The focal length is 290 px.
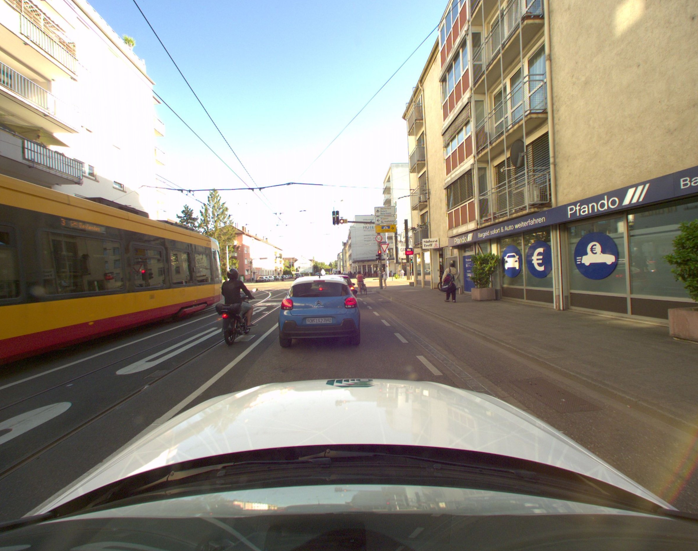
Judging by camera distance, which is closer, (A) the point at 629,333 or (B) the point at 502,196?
(A) the point at 629,333

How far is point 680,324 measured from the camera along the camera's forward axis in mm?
4787

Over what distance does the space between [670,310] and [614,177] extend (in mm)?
3360

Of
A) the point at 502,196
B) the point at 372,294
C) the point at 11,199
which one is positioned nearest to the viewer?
the point at 11,199

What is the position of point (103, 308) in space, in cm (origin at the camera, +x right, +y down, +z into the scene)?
(-551, 73, 635)

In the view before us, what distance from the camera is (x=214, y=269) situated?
12.7 m

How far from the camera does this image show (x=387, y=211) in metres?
23.2

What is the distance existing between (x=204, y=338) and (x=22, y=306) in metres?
3.15

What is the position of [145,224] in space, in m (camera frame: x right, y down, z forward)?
(-5.81, -1.44, 8.06)

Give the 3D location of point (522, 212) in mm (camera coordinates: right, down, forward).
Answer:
(5406, -1940, 8912)

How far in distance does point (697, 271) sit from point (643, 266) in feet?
6.12

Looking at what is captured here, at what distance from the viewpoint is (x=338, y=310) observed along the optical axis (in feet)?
18.8

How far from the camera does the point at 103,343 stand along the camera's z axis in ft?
22.6

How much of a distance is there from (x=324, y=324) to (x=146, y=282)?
583 cm

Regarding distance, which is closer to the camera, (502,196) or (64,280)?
(64,280)

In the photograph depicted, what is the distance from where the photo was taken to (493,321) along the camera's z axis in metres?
7.42

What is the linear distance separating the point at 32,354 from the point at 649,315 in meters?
11.9

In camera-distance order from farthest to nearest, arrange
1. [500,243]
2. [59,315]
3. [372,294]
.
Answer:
[372,294], [500,243], [59,315]

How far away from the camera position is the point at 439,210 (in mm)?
17239

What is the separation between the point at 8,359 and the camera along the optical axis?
453 centimetres

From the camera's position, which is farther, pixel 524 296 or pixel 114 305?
pixel 524 296

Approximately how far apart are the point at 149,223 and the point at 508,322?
33.3 ft

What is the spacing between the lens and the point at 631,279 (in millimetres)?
6517
